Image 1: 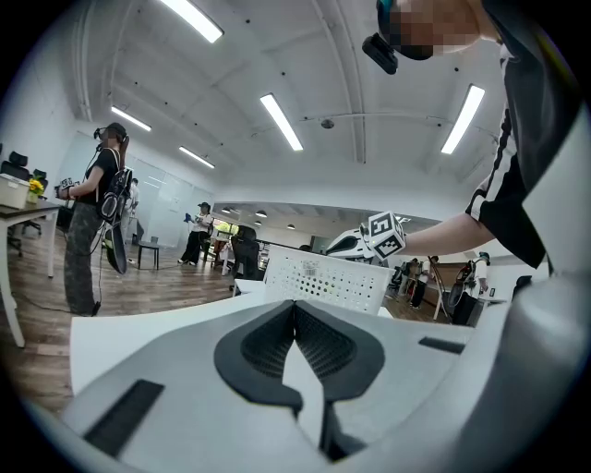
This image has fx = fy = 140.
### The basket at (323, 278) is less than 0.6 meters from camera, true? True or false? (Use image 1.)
true

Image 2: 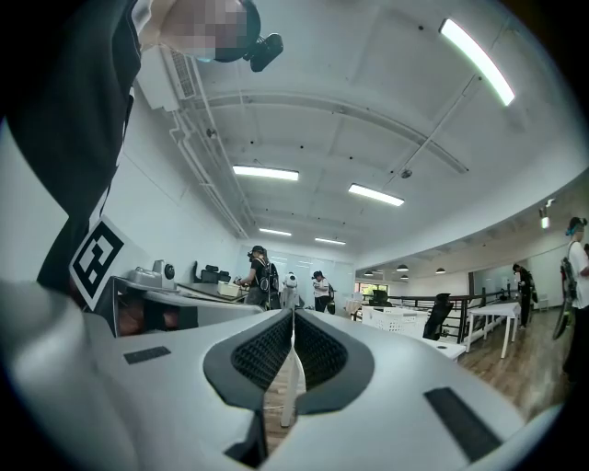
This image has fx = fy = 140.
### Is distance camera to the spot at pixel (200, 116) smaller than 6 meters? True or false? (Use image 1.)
true

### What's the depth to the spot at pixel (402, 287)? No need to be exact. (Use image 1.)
4.4 meters

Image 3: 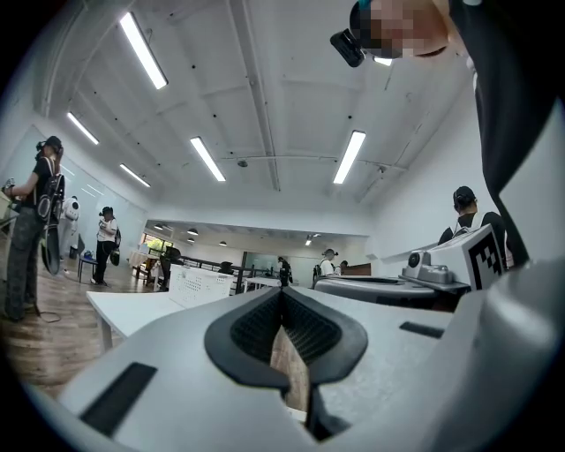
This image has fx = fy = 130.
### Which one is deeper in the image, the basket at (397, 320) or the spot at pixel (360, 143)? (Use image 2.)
the spot at pixel (360, 143)

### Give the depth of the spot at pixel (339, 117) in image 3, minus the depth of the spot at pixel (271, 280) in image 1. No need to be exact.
1.5 meters

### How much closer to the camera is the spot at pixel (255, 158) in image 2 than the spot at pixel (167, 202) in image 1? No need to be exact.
0.7 meters

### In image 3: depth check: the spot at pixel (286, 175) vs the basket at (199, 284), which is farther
the spot at pixel (286, 175)

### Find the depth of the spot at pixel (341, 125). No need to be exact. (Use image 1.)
2.4 meters

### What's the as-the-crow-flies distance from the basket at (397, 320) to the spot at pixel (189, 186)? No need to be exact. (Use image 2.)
4.0 meters

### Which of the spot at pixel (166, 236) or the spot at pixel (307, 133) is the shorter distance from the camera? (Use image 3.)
the spot at pixel (307, 133)

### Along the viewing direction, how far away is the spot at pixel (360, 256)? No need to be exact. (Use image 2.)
6.1 meters

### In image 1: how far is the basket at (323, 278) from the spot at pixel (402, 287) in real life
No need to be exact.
6.1 meters

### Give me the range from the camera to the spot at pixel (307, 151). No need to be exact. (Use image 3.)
2.8 meters

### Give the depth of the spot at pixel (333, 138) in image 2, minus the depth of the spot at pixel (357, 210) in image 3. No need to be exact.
-1.5 meters

